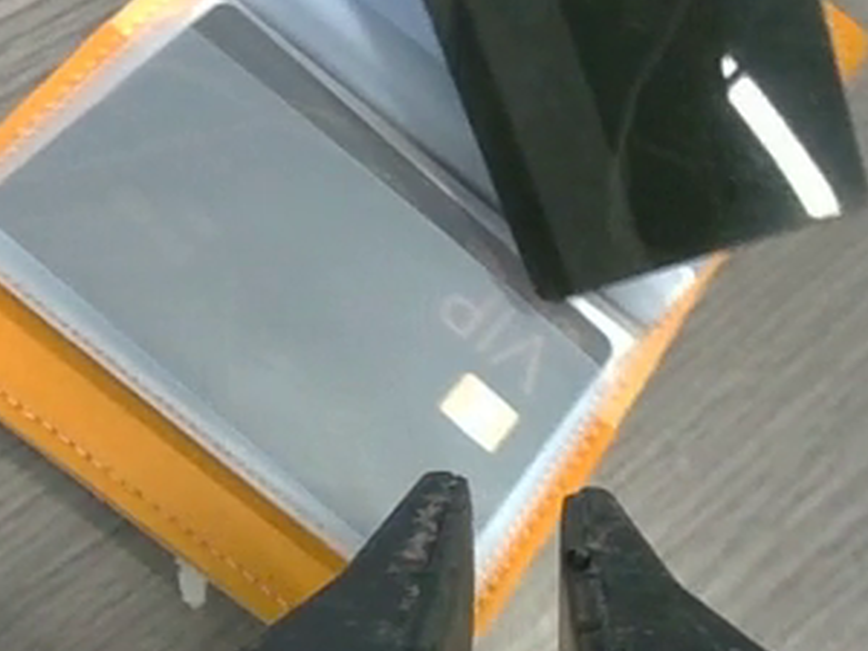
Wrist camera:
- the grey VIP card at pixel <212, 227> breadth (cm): 5.5
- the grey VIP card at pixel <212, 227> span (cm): 8.6
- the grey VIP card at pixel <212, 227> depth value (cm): 18.6
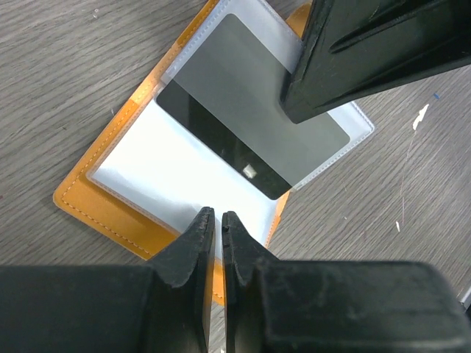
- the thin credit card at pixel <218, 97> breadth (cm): 4.7
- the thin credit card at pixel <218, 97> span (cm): 8.2
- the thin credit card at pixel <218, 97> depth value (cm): 15.0
